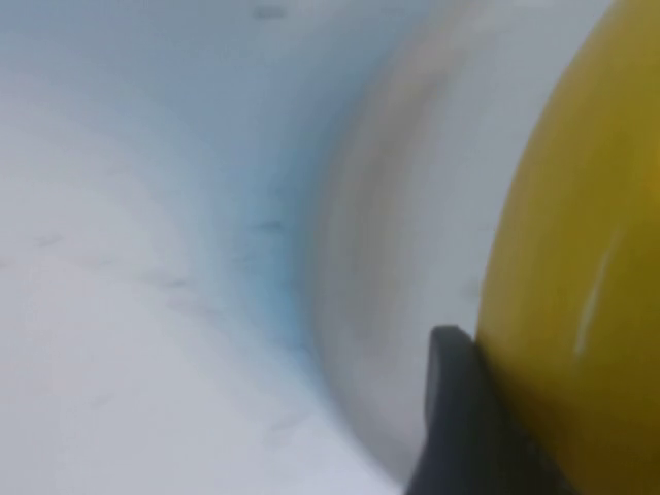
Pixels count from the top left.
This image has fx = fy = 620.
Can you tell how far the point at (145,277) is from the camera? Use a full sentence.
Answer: The depth of the point at (145,277) is 20.4 centimetres.
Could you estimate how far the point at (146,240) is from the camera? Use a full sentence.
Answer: The depth at the point at (146,240) is 20.3 centimetres.
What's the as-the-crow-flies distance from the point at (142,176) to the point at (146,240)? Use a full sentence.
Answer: The segment joining the point at (142,176) and the point at (146,240) has a length of 2.1 centimetres.
